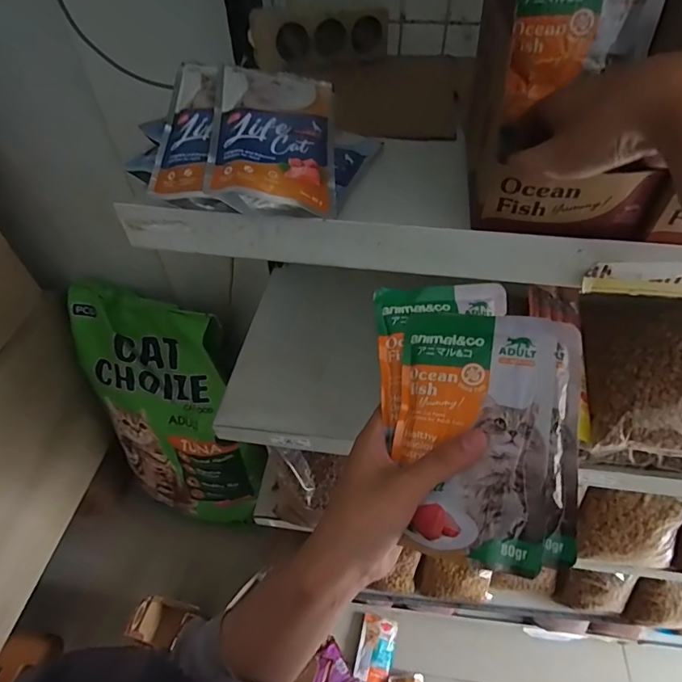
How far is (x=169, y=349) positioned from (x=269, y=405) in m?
0.501

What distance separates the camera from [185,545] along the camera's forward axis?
150.2 centimetres

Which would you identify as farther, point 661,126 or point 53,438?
point 53,438

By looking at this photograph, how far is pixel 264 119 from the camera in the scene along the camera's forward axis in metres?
0.320

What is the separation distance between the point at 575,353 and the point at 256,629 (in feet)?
0.839

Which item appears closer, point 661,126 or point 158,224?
point 661,126

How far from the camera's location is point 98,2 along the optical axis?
1.948 ft

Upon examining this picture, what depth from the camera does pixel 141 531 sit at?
1.454m

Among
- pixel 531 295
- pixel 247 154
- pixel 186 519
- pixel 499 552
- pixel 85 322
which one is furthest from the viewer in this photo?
pixel 186 519

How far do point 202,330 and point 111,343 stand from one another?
265 millimetres

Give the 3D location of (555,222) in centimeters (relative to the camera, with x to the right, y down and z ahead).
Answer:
(13.7, -7.5, 28.8)

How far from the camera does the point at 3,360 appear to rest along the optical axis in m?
0.950

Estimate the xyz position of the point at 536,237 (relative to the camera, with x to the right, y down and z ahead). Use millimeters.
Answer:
(131, -69, 302)

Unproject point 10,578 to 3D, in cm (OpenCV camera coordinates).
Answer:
(-71.5, 51.3, 99.7)

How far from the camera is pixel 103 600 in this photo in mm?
1390

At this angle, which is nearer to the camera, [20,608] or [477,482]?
[477,482]

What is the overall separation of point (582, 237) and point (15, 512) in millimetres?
1197

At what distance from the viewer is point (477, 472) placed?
10.34 inches

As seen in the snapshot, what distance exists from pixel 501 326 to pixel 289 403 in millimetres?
423

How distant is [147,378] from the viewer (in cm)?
106.2

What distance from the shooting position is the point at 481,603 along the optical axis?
94.0cm

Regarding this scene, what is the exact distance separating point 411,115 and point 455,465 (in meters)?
0.568

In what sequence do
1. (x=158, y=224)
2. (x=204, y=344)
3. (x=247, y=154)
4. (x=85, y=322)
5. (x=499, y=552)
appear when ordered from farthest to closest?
1. (x=85, y=322)
2. (x=204, y=344)
3. (x=158, y=224)
4. (x=247, y=154)
5. (x=499, y=552)
